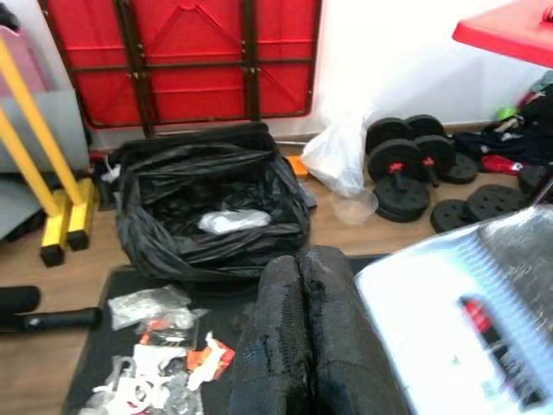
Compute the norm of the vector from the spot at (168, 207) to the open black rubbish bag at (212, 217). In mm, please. Roughly 141 millimeters.
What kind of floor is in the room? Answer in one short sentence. The room has a brown, wood-look floor.
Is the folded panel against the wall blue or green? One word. Red
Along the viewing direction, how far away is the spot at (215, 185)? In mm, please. 1147 millimeters from the camera.
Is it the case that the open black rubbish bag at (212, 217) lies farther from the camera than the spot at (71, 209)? no
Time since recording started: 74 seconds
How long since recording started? 74 seconds
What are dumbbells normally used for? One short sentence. They are lifted to exercise and build muscle.
